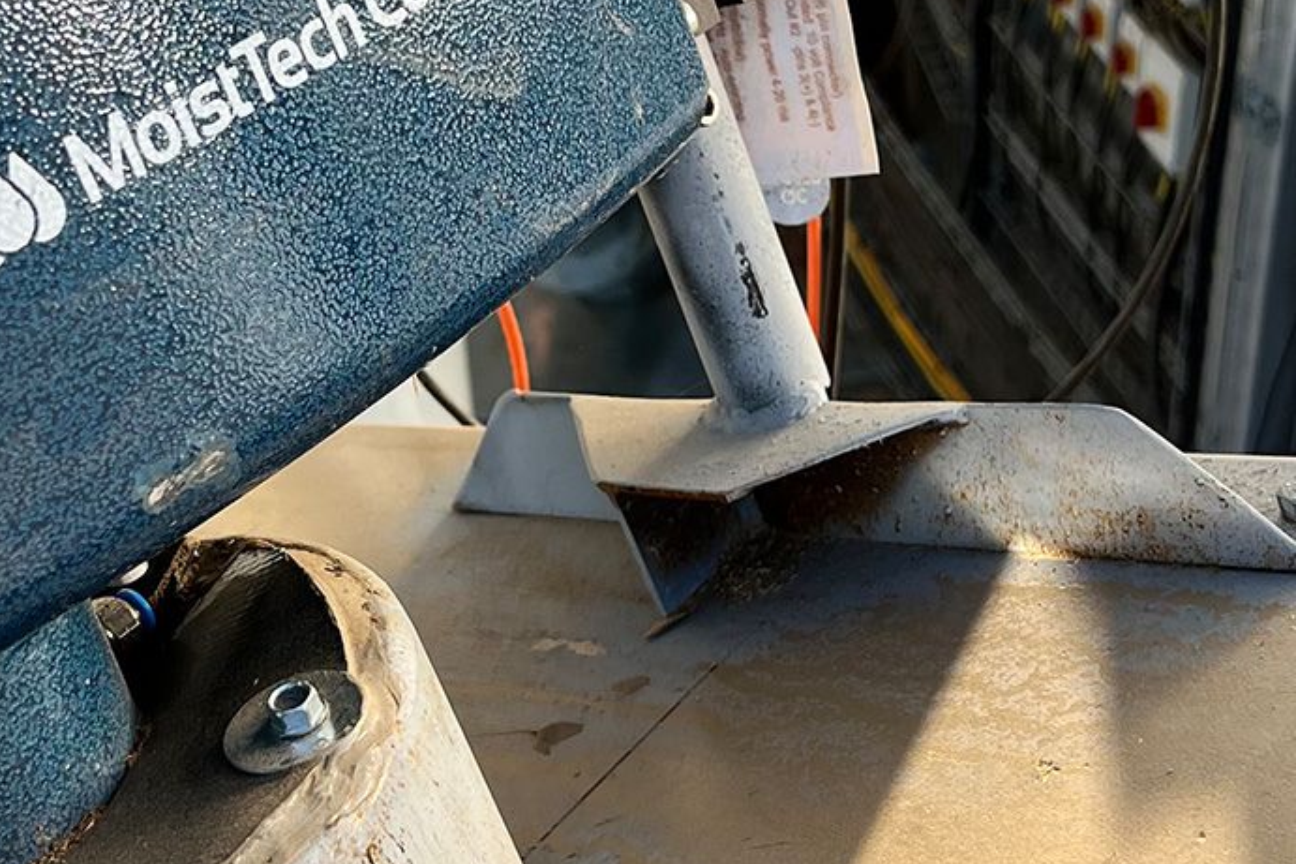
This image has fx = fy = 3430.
Give me the depth of the hanging paper tag. Answer in m. Digits only.
Answer:
1.37
What's the camera's distance to the spot at (96,803) (m)? Digits only.
Answer:
1.11
For this image, determine the depth of the metal support rod. Answer in m. Digits only.
Answer:
1.38
